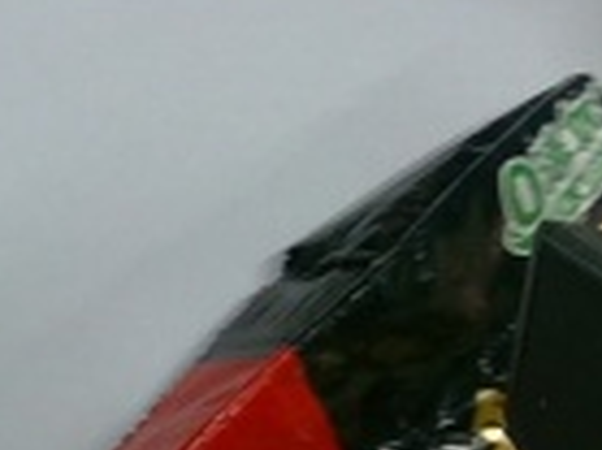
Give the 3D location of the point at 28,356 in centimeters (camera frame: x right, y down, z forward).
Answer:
(-5.2, 2.5, 17.1)

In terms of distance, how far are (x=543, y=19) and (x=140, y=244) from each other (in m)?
0.138

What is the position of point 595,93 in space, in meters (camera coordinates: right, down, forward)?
(0.059, -0.026, 0.210)

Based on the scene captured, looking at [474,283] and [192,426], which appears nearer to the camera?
[192,426]

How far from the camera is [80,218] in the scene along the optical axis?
0.194m

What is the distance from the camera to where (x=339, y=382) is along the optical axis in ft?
0.515

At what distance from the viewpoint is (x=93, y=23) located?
0.229 metres

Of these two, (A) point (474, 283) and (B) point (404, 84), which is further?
(B) point (404, 84)

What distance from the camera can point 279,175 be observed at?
21.6 cm

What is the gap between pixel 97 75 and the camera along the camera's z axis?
220 millimetres

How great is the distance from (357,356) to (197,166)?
0.228 ft

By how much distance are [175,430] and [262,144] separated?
0.092m

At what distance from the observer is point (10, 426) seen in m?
0.162

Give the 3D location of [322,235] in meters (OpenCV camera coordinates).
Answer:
(0.004, 0.002, 0.194)

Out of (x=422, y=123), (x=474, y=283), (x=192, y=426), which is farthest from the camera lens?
(x=422, y=123)

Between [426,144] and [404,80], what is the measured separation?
0.021 meters

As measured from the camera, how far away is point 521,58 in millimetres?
262

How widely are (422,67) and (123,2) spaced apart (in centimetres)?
7.7

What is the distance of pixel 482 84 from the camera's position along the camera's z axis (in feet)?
0.827

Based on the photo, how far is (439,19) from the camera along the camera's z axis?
0.864ft

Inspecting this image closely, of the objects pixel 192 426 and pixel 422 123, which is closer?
pixel 192 426

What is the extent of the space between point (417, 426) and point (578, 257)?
2.80 inches

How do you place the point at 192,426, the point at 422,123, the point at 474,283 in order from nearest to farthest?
the point at 192,426, the point at 474,283, the point at 422,123
